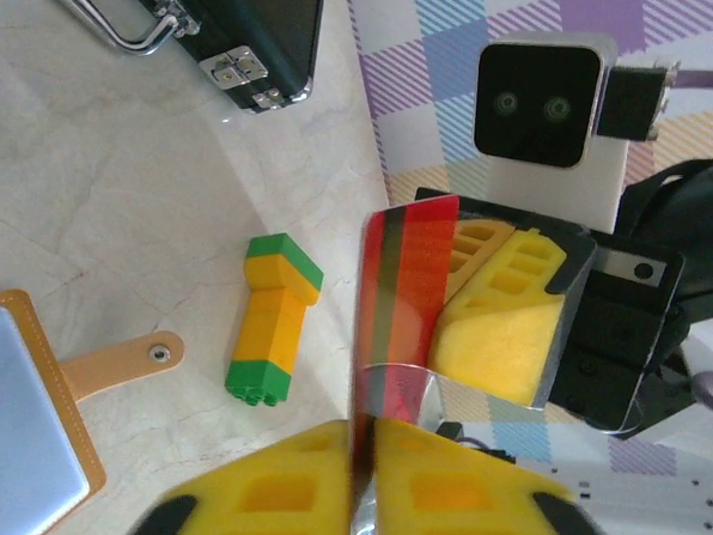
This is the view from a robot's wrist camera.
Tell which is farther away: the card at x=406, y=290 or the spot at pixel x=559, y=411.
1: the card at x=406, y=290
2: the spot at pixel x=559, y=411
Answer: 2
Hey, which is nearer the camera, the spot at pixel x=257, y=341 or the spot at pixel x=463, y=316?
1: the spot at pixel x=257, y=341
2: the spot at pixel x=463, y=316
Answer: 2
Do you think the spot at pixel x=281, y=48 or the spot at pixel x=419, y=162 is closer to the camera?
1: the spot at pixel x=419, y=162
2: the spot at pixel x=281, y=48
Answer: 2
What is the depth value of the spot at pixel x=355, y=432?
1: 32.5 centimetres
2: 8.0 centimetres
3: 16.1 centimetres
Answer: 2
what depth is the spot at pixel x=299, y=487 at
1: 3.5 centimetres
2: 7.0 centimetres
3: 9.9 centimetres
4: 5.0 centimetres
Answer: 2
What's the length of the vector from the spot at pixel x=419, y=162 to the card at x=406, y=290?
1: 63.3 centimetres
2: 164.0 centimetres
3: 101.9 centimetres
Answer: 1
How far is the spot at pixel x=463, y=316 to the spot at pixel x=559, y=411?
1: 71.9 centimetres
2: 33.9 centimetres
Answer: 1
